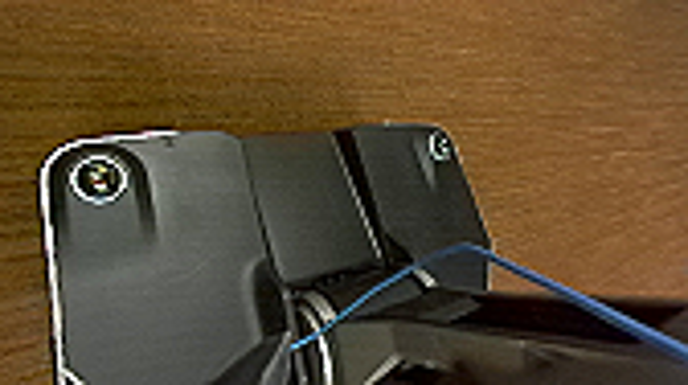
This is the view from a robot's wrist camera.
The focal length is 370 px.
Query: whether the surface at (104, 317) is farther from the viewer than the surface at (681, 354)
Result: yep
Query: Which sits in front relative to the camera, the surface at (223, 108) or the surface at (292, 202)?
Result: the surface at (292, 202)
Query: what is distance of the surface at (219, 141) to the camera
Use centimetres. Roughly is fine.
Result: approximately 51 cm
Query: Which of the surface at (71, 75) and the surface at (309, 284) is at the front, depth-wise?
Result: the surface at (309, 284)
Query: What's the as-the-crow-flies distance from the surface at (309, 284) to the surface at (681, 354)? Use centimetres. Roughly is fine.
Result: approximately 43 cm
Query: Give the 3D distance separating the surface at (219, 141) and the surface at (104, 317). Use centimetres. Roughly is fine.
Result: approximately 25 cm
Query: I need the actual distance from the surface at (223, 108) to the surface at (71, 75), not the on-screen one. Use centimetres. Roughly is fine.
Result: approximately 27 cm
